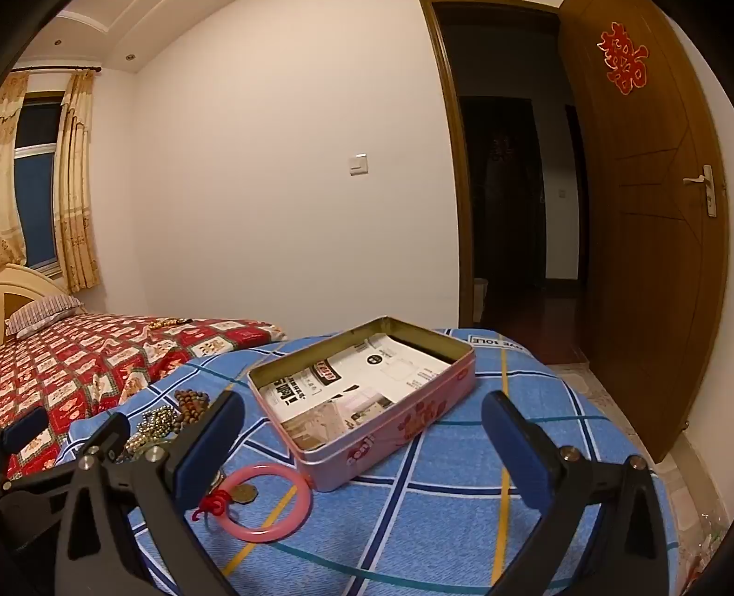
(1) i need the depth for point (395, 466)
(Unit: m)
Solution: about 0.196 m
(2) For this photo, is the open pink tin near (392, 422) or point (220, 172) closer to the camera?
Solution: the open pink tin near (392, 422)
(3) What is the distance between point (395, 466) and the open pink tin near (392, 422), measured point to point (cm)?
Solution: about 3.7 cm
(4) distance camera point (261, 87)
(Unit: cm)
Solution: about 118.0 cm
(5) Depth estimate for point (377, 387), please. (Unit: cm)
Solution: about 29.7 cm
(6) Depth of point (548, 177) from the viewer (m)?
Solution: about 2.259 m
